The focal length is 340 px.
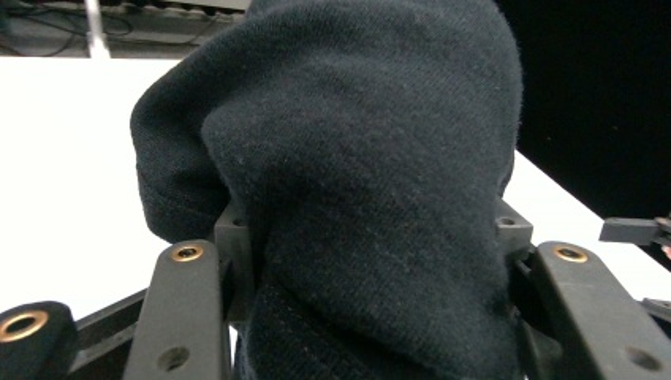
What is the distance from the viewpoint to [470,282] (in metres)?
0.064

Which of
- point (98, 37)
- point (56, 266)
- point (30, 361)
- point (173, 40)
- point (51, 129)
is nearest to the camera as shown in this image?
point (30, 361)

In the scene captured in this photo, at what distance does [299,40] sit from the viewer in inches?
2.86

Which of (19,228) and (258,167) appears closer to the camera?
(258,167)

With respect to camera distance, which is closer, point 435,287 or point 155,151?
point 435,287

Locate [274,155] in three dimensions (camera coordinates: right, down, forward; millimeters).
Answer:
(-12, -7, 67)

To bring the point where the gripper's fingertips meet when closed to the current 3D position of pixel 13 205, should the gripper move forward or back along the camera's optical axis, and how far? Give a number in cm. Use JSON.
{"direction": "forward", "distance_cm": 13.0}

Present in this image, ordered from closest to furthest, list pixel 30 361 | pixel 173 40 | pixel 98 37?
1. pixel 30 361
2. pixel 98 37
3. pixel 173 40

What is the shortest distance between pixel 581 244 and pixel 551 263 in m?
0.446

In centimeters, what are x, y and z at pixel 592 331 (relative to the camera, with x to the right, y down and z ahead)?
(4.0, 2.2, 5.3)

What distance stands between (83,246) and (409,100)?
261mm

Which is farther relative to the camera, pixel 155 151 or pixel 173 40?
pixel 173 40

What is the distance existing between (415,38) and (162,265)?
69 mm

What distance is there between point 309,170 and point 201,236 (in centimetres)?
5.2

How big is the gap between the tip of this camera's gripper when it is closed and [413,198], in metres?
0.050

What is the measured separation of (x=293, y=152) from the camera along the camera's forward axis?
0.215ft

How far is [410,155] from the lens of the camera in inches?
2.51

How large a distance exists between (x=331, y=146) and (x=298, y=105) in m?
0.012

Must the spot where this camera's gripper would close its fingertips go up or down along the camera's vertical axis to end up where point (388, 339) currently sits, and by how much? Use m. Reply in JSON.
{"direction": "down", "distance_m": 0.024}

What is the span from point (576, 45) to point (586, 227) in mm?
728

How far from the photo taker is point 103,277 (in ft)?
0.743

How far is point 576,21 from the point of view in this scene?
3.082ft

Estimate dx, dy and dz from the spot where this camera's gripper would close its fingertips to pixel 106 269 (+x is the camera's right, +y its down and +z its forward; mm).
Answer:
(-165, 52, 119)

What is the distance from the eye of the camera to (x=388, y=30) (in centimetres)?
7.0

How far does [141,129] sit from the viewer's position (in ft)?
0.300

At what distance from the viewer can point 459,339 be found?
0.200ft

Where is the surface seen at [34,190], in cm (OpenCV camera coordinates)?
(-22.5, 0.1, 25.4)
